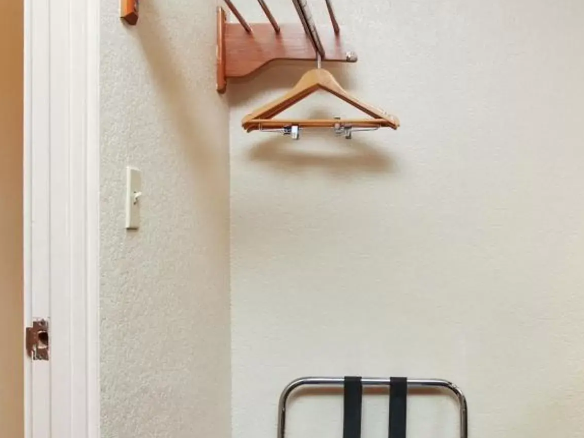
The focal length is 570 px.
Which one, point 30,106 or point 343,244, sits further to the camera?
point 343,244

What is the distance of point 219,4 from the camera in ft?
5.61

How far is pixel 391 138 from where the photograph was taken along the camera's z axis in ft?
5.69

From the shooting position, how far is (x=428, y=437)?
170 centimetres

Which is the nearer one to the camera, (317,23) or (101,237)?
(101,237)

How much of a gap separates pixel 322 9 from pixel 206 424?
123cm

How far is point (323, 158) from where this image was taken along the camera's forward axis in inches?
70.0

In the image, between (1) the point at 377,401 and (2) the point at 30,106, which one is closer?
(2) the point at 30,106

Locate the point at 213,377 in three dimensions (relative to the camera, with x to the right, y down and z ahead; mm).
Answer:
(-200, 446, 1629)

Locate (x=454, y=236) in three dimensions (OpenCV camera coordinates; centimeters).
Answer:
(51, 6, 170)

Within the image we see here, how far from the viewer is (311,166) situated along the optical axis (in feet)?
5.85

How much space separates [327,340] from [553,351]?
70 centimetres

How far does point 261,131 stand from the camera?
1.83 m

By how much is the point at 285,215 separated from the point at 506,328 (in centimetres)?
77

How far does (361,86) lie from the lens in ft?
5.76

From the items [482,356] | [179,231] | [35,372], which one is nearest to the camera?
[35,372]

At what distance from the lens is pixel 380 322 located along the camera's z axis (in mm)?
1737

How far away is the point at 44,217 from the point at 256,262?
2.84 feet

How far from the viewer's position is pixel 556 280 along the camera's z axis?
5.38 feet

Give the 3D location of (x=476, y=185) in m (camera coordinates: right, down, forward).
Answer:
(0.58, -0.10, 1.69)

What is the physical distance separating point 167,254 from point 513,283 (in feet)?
3.32

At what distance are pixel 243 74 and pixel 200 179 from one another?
36 centimetres

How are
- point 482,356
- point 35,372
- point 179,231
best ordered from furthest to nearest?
point 482,356 > point 179,231 > point 35,372
